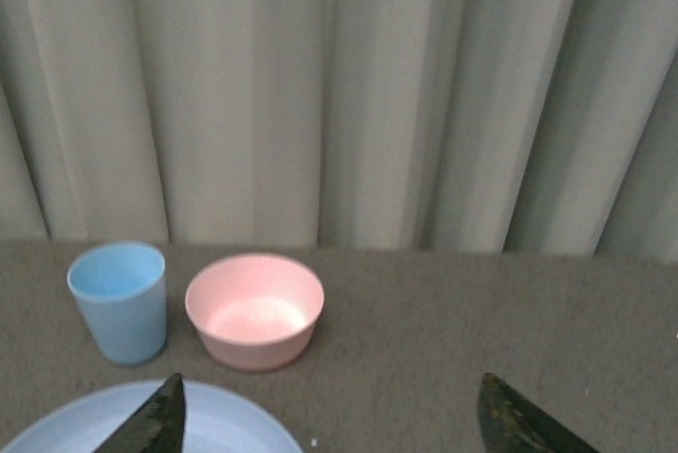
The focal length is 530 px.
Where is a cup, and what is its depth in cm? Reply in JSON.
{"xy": [116, 281], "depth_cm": 46.3}
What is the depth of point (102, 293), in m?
0.45
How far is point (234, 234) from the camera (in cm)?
60.5
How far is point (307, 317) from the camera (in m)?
0.47
